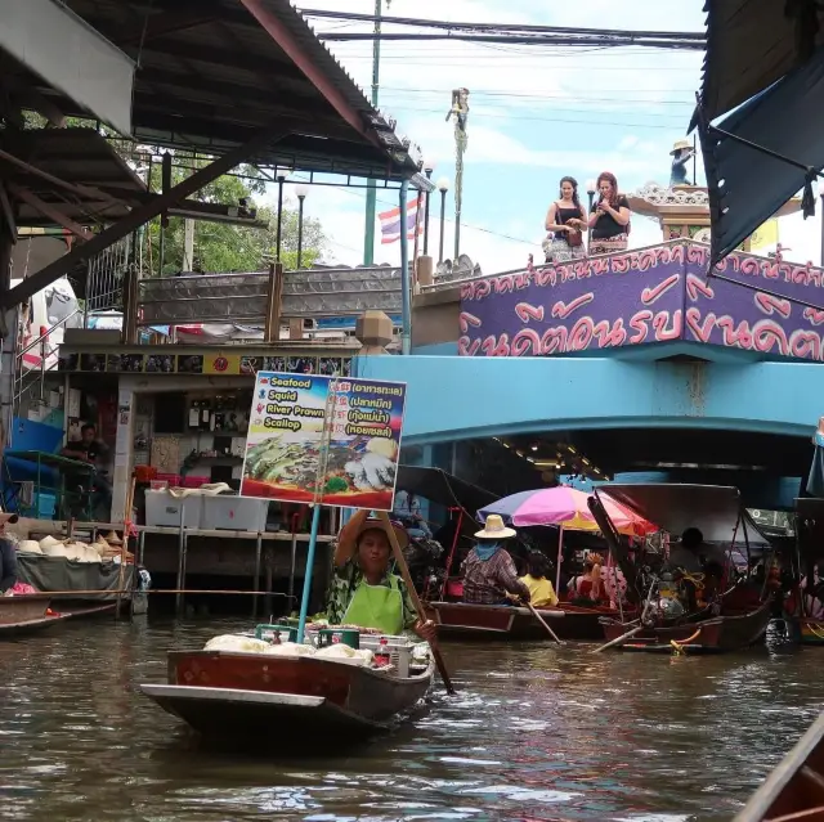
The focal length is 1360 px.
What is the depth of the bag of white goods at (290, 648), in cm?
774.6
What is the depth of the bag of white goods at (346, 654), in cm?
800.8
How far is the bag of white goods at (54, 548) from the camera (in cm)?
1792.2
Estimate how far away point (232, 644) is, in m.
7.703
